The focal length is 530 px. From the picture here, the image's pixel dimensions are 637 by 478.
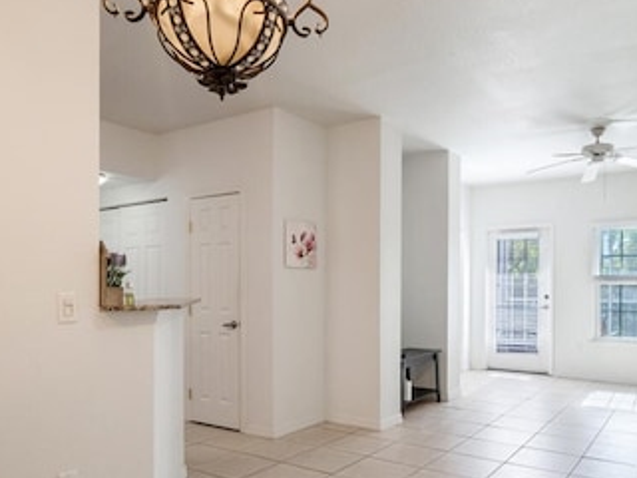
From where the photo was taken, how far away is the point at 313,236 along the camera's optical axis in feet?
15.5

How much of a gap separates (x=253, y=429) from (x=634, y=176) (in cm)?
546

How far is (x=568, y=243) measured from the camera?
6.78m

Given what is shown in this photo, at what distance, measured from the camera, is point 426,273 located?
223 inches

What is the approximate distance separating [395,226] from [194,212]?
184 cm

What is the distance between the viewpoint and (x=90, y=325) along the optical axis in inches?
87.7

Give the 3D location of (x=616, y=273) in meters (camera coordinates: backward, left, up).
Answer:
(-6.45, -3.83, -0.46)

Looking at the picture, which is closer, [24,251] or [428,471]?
[24,251]

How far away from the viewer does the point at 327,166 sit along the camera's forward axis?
16.2ft

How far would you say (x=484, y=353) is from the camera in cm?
743

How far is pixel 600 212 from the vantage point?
6.58 meters

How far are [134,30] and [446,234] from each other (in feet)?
11.6

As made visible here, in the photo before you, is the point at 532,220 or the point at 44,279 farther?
the point at 532,220

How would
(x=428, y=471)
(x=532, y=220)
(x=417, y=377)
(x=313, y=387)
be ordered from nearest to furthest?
(x=428, y=471) → (x=313, y=387) → (x=417, y=377) → (x=532, y=220)

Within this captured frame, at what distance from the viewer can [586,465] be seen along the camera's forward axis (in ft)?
11.1

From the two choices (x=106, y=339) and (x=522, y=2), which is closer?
(x=106, y=339)

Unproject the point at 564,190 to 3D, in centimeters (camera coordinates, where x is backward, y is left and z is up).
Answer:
(-687, -330, 63)

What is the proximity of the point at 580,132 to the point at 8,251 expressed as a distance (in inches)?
185

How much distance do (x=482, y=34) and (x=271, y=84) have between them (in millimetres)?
1569

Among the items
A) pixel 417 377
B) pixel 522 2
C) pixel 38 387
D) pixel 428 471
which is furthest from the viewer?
pixel 417 377

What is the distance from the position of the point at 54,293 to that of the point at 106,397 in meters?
0.49

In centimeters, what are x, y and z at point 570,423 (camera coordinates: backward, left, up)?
(-447, -228, -167)

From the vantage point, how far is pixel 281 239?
442cm
